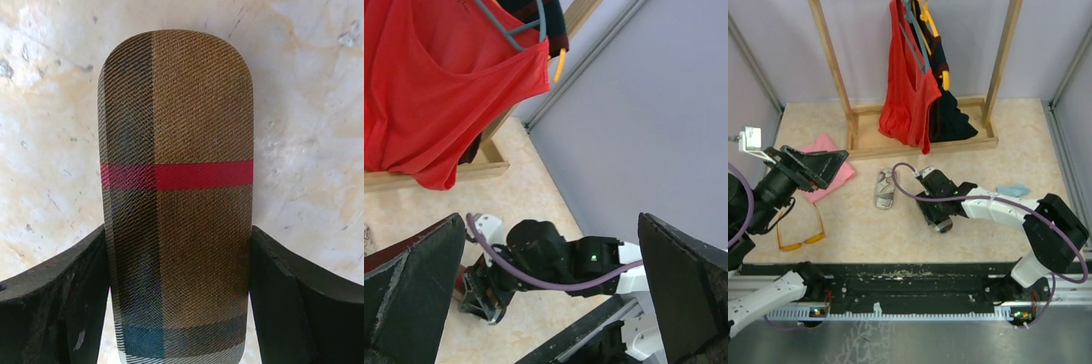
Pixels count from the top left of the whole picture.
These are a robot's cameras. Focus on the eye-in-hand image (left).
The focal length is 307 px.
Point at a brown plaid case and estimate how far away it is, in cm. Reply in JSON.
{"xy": [175, 116], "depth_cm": 11.4}
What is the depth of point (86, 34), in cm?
14.7
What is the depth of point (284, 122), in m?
0.16
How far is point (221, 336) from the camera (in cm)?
13.4
